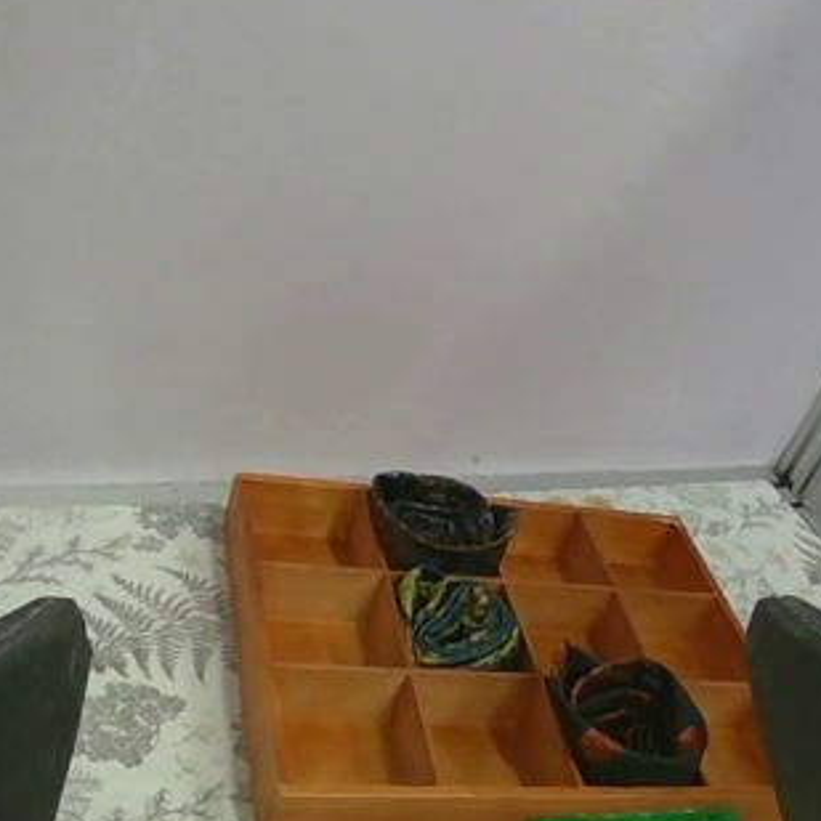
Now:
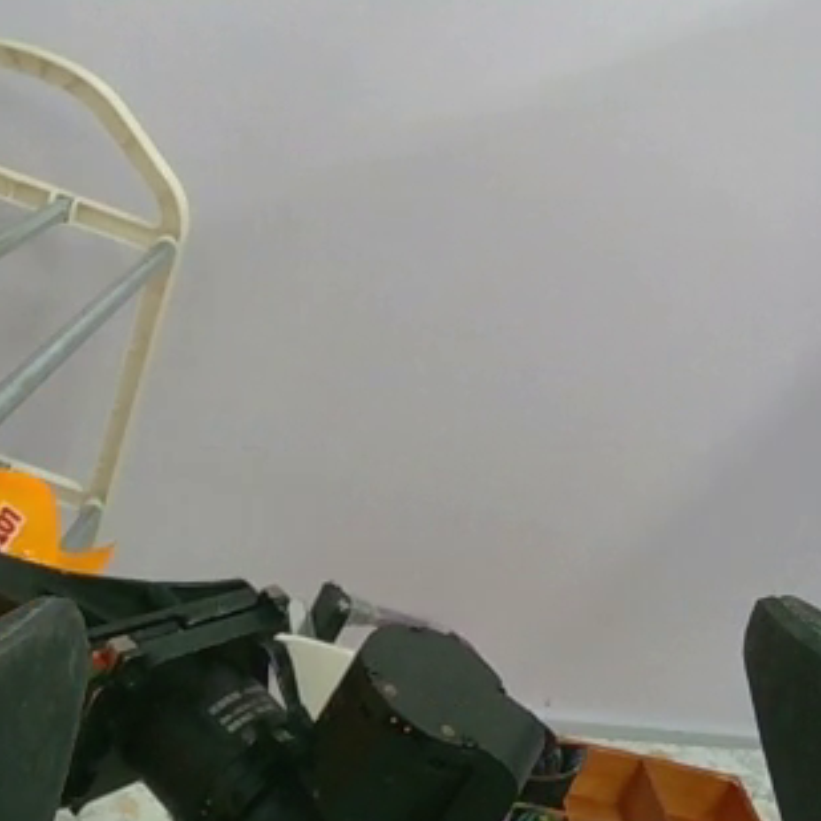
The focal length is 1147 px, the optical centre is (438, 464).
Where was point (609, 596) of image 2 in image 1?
[532, 341]
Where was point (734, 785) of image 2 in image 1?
[675, 525]
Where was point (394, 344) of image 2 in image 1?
[258, 77]
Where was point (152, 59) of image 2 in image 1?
out of view
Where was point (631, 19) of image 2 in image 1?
out of view
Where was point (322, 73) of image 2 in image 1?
out of view
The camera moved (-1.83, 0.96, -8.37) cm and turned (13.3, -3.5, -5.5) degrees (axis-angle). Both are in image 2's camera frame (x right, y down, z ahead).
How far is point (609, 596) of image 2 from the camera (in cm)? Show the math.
Same point in image 1: (532, 341)
Lens distortion: small
Corrected for the turn = (532, 341) rotated by (-13.3, 3.5, 5.5) degrees = (602, 621)
Shift in y = 621 - 596 = 25 px
Pixels from centre = 621 - 464 = 157 px
Depth = (focal length * move down - pixels from centre * move ahead) / shift = (1147 * 0.96 - 157 * (-8.37)) / 25 = (1101.12 - (-1314.09)) / 25 = 2415.21 / 25 = 96.6 cm
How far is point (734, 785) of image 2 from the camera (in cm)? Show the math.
Same point in image 1: (675, 525)
Lens distortion: small
Corrected for the turn = (675, 525) rotated by (-13.3, 3.5, 5.5) degrees = (741, 831)
Shift in y = 831 - 785 = 46 px
Pixels from centre = 831 - 464 = 367 px
Depth = (focal length * move down - pixels from centre * move ahead) / shift = (1147 * 0.96 - 367 * (-8.37)) / 46 = (1101.12 - (-3071.79)) / 46 = 4172.91 / 46 = 90.7 cm
